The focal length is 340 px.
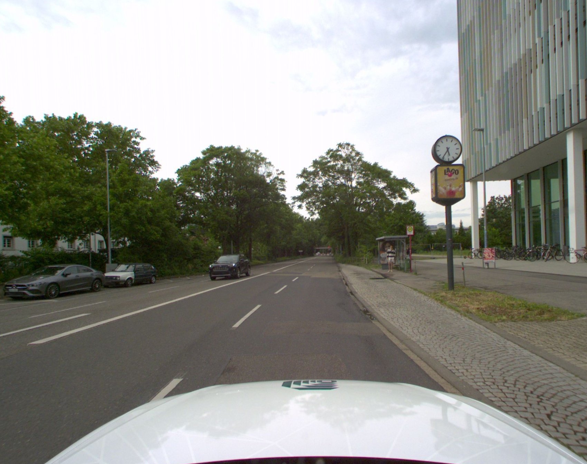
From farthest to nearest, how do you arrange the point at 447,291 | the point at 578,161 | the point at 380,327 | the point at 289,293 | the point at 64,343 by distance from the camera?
the point at 578,161, the point at 289,293, the point at 447,291, the point at 380,327, the point at 64,343

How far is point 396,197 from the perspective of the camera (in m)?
50.1

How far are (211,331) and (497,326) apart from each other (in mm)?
5500

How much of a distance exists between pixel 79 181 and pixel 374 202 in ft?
107

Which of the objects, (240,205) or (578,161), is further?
(240,205)

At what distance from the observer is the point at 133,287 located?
65.8 feet

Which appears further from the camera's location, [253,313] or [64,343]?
[253,313]

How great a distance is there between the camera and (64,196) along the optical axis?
2795cm

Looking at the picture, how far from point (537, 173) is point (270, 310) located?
34.0 m

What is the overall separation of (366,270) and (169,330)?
22.4 metres

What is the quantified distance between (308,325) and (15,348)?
17.0ft

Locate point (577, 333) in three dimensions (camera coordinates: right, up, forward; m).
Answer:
(4.63, -1.63, 5.20)

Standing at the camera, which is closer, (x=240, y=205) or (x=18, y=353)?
(x=18, y=353)

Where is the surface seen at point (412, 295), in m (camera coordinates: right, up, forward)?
(4.14, -2.17, 11.31)

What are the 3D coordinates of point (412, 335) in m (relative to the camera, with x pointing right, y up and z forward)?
(2.21, -1.89, 6.01)

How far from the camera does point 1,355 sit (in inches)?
208

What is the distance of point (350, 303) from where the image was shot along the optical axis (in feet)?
34.6

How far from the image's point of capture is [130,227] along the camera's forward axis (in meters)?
22.9

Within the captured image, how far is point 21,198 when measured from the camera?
1927 cm

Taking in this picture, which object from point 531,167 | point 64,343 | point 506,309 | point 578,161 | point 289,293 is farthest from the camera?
point 531,167

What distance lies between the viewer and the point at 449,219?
11.4m

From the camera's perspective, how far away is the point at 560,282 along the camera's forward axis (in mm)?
11542

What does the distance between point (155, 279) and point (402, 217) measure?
146ft
